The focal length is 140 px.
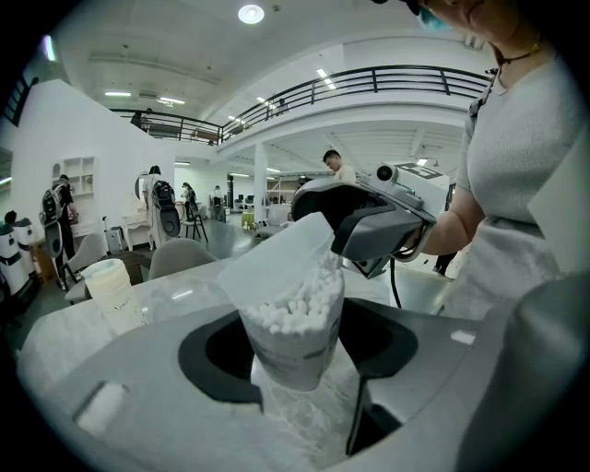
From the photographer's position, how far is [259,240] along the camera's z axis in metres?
3.37

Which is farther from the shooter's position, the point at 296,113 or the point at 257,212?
the point at 257,212

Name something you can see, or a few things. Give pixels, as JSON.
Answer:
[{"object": "printed label", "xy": [312, 351]}, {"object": "cotton swab container", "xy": [277, 355]}, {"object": "lid", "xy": [275, 264]}]

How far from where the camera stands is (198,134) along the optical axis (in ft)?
12.10

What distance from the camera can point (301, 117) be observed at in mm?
2411

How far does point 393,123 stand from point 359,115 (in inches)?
23.50

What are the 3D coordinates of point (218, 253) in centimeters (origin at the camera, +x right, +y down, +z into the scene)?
(-152.4, 45.0, 245.7)

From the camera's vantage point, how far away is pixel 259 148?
3221 mm

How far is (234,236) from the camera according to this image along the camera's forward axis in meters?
3.57

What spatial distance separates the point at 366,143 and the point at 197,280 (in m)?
4.22

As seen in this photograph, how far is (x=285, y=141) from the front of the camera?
133.80 inches

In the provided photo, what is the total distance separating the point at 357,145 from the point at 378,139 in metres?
0.68

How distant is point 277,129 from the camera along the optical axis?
111.41 inches

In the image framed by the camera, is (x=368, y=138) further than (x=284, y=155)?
No

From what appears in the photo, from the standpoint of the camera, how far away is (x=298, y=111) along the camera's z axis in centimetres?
236.6

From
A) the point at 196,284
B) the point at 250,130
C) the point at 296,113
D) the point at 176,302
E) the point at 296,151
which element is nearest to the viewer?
the point at 176,302

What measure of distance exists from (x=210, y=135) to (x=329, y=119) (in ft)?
14.67

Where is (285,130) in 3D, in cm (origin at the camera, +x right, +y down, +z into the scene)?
(-28.3, -225.5, 272.3)
